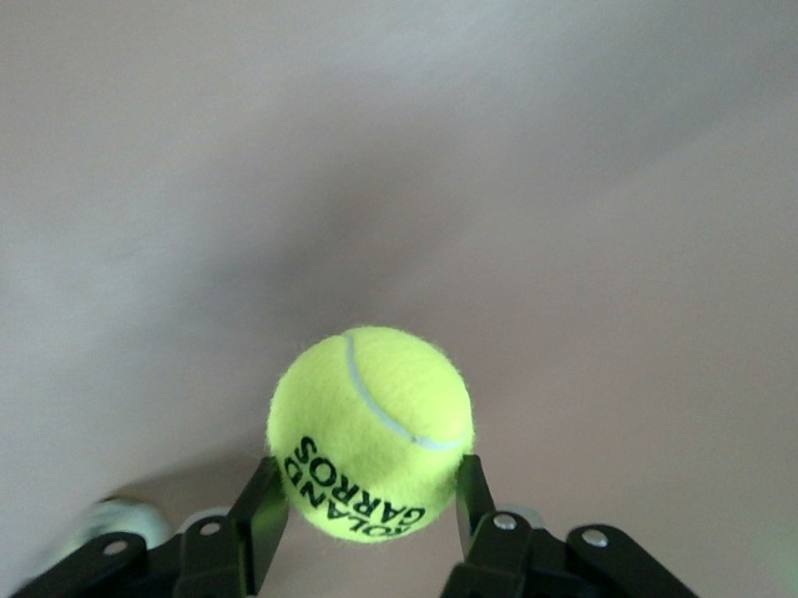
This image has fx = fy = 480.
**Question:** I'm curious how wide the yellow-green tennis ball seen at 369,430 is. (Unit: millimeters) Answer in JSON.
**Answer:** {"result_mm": 59}

